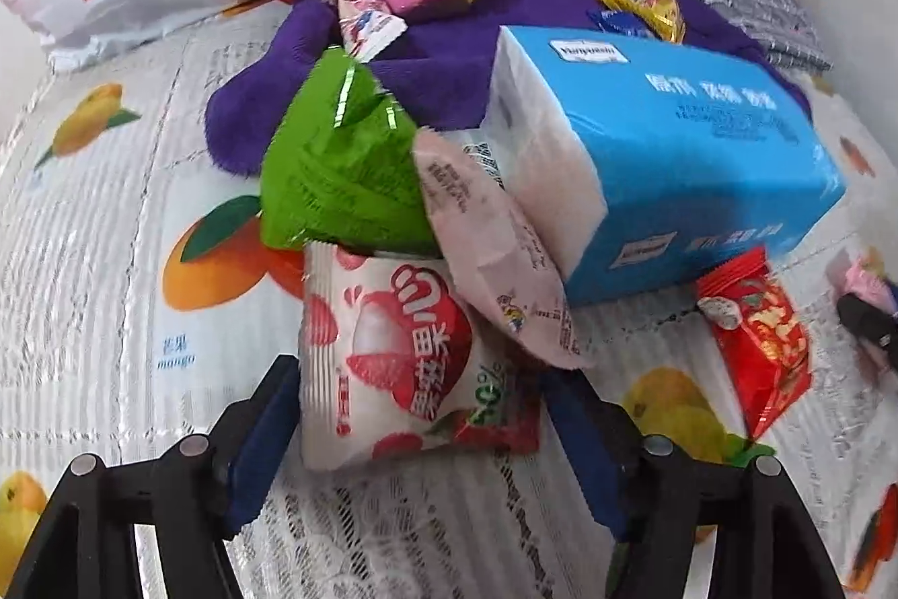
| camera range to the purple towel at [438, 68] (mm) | 150 |
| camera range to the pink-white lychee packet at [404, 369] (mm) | 106 |
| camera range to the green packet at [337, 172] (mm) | 115 |
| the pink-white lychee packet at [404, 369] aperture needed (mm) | 58 |
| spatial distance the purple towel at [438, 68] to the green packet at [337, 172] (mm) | 67 |
